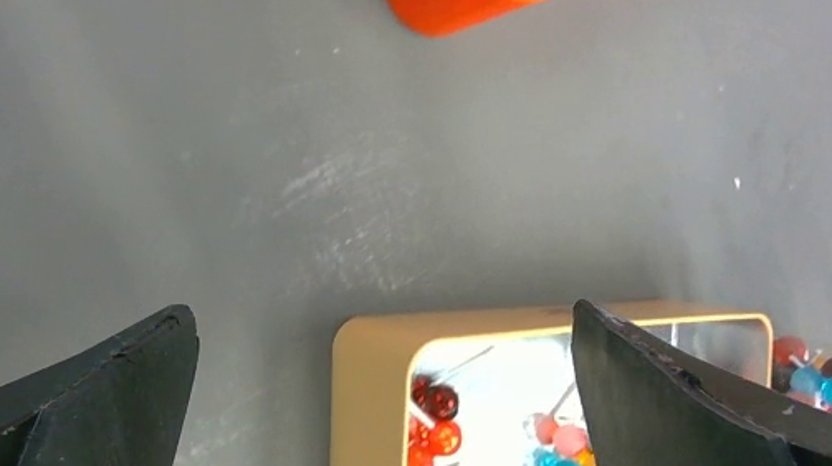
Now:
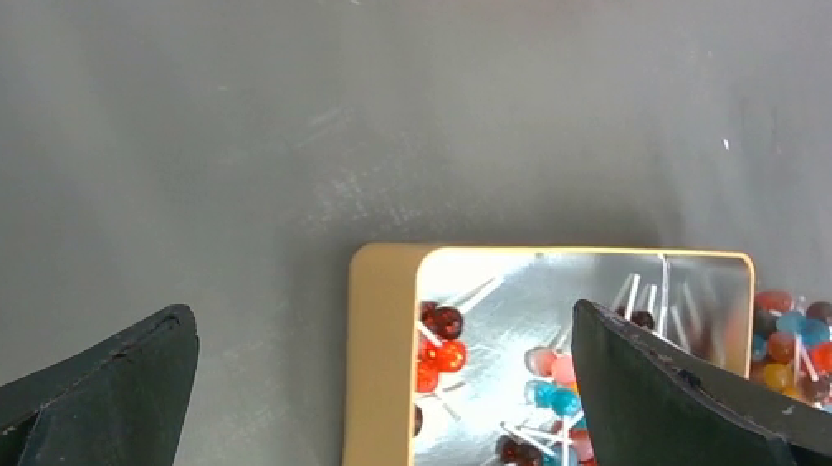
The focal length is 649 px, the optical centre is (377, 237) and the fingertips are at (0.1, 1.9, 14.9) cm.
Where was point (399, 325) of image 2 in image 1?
[389, 403]
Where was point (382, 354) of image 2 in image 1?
[370, 437]
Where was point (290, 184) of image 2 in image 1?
[264, 257]
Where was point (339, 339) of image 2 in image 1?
[322, 425]
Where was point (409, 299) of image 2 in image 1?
[400, 375]
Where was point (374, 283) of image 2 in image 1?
[360, 359]
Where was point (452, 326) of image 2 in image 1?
[446, 406]
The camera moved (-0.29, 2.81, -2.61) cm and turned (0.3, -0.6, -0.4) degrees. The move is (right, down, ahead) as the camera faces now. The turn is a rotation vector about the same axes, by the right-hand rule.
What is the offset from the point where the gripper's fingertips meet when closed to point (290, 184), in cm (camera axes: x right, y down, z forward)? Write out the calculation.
In image 1: (264, 257)
Lens distortion: small
Without the rotation = (264, 257) rotated by (-0.3, 0.6, 0.4) degrees = (271, 260)
Shift in y = 260 - 184 = 76 px
Pixels from centre = 260 - 237 = 23 px
Depth = (focal length * move down - pixels from centre * move ahead) / shift = (649 * 2.81 - 23 * (-2.61)) / 76 = (1823.69 - (-60.03)) / 76 = 1883.72 / 76 = 24.8 cm
Right of the camera = (x - centre x) * depth / focal length = (290 - 377) * 24.8 / 649 = -3.3 cm
Down from the camera = (y - centre y) * depth / focal length = (184 - 237) * 24.8 / 649 = -2.0 cm
Offset = (right, down, depth) - fingertips = (-3.3, -2.0, 24.8) - (0.1, 1.9, 14.9) = (-3.4, -3.9, 9.9) cm
Would the fingertips close on that exact spot? no
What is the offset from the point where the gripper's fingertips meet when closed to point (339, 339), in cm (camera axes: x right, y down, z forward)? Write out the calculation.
In image 1: (322, 425)
Lens distortion: small
Without the rotation = (322, 425) rotated by (-0.3, 0.6, 0.4) degrees = (327, 428)
Shift in y = 428 - 339 = 89 px
Pixels from centre = 428 - 237 = 191 px
Depth = (focal length * move down - pixels from centre * move ahead) / shift = (649 * 2.81 - 191 * (-2.61)) / 89 = (1823.69 - (-498.51)) / 89 = 2322.2 / 89 = 26.1 cm
Right of the camera = (x - centre x) * depth / focal length = (339 - 377) * 26.1 / 649 = -1.5 cm
Down from the camera = (y - centre y) * depth / focal length = (339 - 237) * 26.1 / 649 = 4.1 cm
Offset = (right, down, depth) - fingertips = (-1.5, 4.1, 26.1) - (0.1, 1.9, 14.9) = (-1.6, 2.2, 11.2) cm
Would the fingertips close on that exact spot? no
